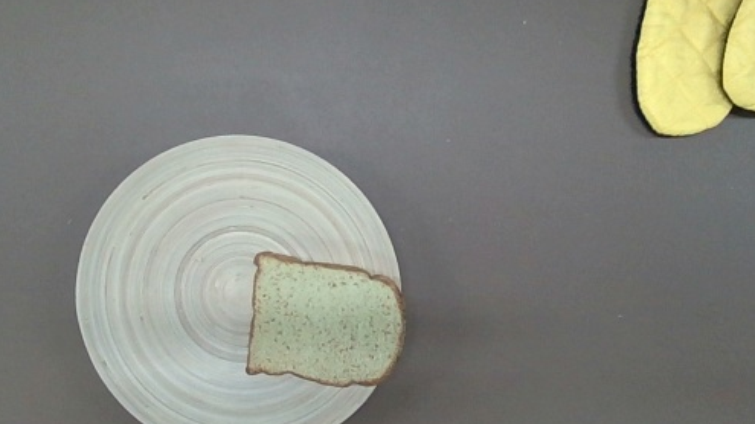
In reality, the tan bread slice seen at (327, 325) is 139mm wide.
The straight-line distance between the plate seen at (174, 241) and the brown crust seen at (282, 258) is 104mm.
